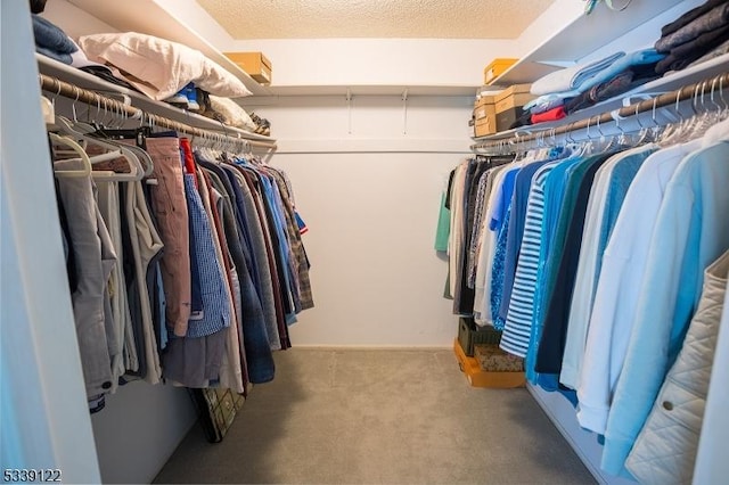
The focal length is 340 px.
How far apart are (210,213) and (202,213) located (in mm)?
56

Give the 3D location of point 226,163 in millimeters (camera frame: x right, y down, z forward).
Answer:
(-613, -351, 1489)

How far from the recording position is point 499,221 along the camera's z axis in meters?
1.49

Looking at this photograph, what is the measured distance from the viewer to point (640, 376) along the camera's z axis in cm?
70

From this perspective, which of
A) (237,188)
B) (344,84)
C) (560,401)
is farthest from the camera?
(344,84)

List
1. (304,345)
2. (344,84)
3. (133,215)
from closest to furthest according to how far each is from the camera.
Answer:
(133,215) → (344,84) → (304,345)

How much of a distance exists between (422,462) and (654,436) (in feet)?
4.06

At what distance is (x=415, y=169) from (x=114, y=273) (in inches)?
81.9

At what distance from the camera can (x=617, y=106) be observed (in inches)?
54.0

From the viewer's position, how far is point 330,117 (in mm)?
2529

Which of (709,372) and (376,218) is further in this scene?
(376,218)

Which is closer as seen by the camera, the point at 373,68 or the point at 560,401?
the point at 560,401

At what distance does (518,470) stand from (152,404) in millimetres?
1736

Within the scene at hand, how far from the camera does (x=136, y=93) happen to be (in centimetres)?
112

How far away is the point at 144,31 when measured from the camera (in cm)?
147

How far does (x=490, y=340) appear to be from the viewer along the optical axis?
7.66 ft

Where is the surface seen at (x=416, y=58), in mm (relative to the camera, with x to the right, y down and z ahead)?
(369, -1308, 2391)

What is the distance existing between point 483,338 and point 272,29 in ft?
8.27

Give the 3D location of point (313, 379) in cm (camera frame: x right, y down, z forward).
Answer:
(-35, 95, 234)

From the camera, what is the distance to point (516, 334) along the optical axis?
117 cm

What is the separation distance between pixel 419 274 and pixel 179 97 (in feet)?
6.51

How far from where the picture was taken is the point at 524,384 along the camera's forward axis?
2240 mm

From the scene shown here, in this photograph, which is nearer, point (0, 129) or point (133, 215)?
point (0, 129)
